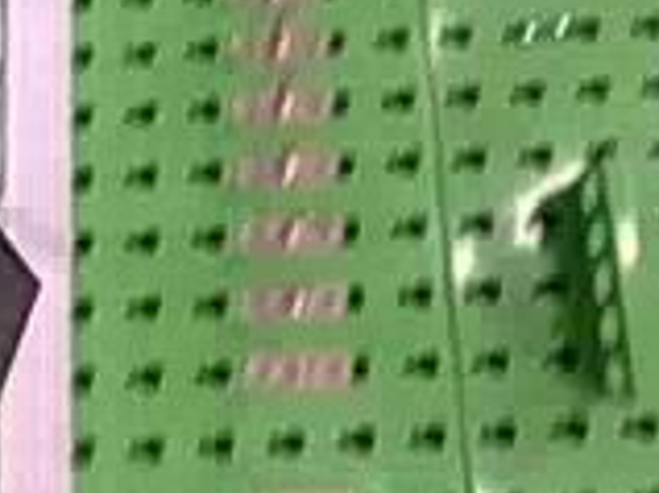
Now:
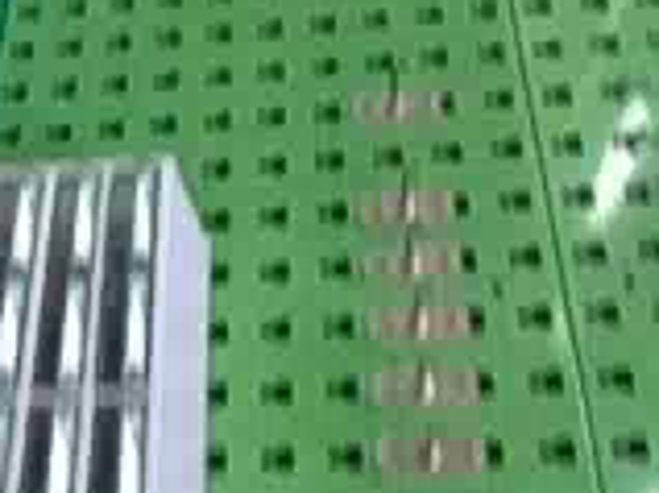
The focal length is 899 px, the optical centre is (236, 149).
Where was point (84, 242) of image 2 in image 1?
out of view
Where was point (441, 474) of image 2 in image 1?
[288, 62]
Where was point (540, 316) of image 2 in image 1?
out of view
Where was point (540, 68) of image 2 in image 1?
out of view
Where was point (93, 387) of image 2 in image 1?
out of view
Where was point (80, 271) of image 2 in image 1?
out of view
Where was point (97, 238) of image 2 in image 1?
out of view
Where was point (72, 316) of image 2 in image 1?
out of view
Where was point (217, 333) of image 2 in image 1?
out of view
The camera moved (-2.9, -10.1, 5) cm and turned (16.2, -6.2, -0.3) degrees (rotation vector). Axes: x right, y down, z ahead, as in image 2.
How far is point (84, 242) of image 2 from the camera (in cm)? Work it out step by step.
Same point in image 1: out of view, so can't triangulate
Depth by eye: about 58.9 cm
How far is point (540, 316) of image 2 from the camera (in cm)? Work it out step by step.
Same point in image 1: out of view, so can't triangulate
Depth by eye: about 68.1 cm
